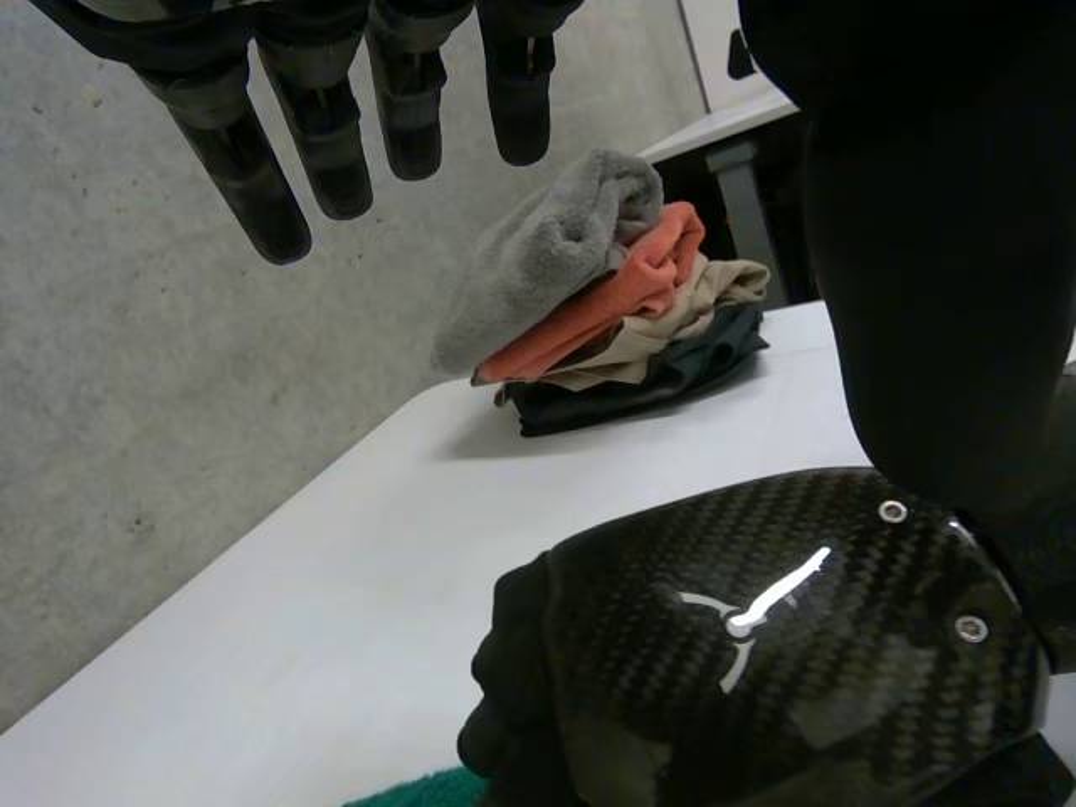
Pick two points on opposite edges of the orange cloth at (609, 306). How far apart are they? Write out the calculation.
Physical size ≈ 21.5 cm
Opposite edges: (525, 379), (702, 226)
Apparent size = √((702 - 525)² + (379 - 226)²) = 234 px
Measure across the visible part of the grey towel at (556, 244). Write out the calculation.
Physical size ≈ 23.6 cm
Opposite edges: (436, 335), (654, 171)
Apparent size = √((654 - 436)² + (335 - 171)²) = 273 px
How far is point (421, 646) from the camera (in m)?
0.409
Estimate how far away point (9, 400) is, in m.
0.552
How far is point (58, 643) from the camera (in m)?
0.558
